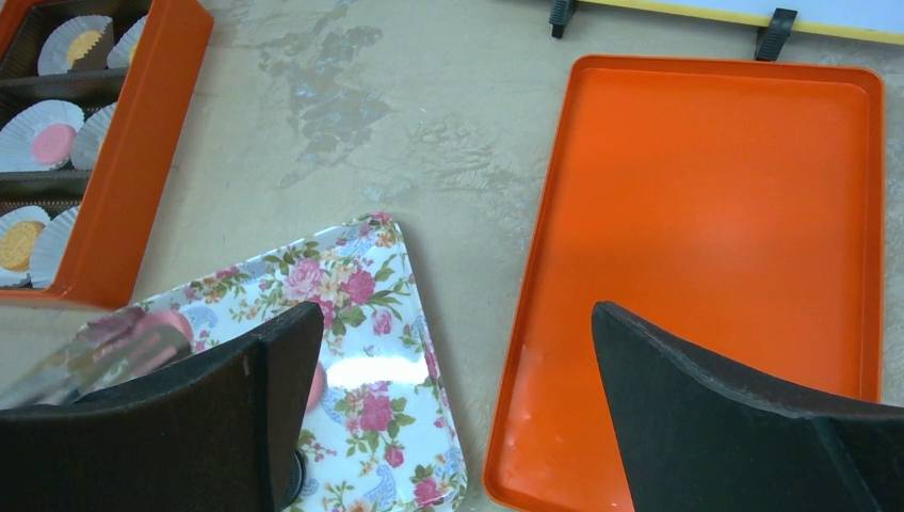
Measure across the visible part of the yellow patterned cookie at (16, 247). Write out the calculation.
True size ≈ 4.7 cm
Opposite edges: (7, 269), (27, 221)
Size in pixels = √((27 − 7)² + (269 − 221)²) = 52 px
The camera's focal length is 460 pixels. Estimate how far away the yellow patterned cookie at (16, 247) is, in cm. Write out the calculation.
Depth = focal length × true size ÷ size in pixels = 460 × 4.7 ÷ 52 = 41.6 cm
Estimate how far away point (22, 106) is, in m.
0.466
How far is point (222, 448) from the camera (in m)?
0.088
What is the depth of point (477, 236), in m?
0.340
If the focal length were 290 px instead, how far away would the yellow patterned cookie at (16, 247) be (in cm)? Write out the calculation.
Depth = focal length × true size ÷ size in pixels = 290 × 4.7 ÷ 52 = 26.2 cm
